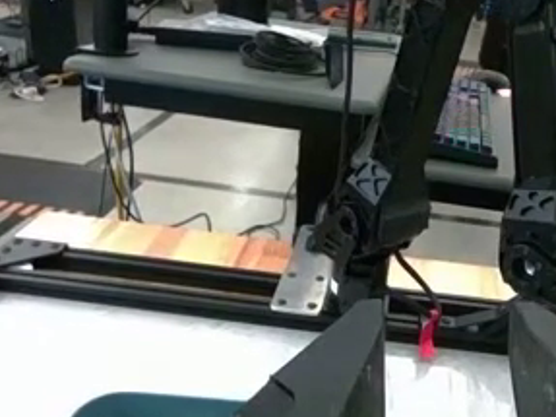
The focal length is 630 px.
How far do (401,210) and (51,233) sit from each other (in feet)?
1.379

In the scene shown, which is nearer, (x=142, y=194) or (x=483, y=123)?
(x=483, y=123)

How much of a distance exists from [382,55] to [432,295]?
645mm

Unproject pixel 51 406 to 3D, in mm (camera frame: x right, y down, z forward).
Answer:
(-174, 156, 529)

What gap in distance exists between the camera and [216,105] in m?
0.930

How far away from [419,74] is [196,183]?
8.406 feet

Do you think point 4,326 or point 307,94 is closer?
point 4,326

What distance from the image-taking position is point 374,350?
84mm

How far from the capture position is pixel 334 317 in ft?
2.050

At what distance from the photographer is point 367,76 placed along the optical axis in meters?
1.006

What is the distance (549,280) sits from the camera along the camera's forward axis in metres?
0.398

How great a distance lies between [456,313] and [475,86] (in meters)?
0.725

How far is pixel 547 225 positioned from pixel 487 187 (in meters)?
0.466

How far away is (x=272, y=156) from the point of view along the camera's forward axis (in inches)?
132.06

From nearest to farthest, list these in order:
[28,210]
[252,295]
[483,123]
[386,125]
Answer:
1. [386,125]
2. [252,295]
3. [483,123]
4. [28,210]

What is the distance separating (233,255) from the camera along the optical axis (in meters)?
0.737

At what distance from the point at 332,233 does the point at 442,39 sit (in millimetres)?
210

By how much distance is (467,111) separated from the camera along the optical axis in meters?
1.052

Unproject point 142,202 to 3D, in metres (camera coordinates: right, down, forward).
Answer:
(-0.558, -0.023, 2.819)

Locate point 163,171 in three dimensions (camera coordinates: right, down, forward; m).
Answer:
(-0.522, -0.174, 3.131)

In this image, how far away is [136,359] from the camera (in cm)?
58.2

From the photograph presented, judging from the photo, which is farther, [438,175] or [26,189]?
[26,189]

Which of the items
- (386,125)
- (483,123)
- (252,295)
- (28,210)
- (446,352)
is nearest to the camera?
(386,125)
